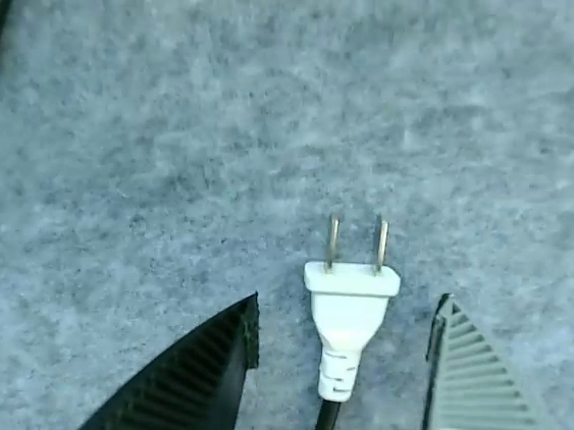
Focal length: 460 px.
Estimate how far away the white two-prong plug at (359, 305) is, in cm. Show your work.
True span ≈ 2.0 cm
Edges: (312, 311), (387, 302)
Apparent span = √((387 − 312)² + (311 − 302)²) = 76 px
Distance = focal length × true span ÷ apparent span = 460 × 2.0 ÷ 76 = 12.1 cm
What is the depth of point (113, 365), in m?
0.138
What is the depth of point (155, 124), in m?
0.116
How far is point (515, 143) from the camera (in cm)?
11.3
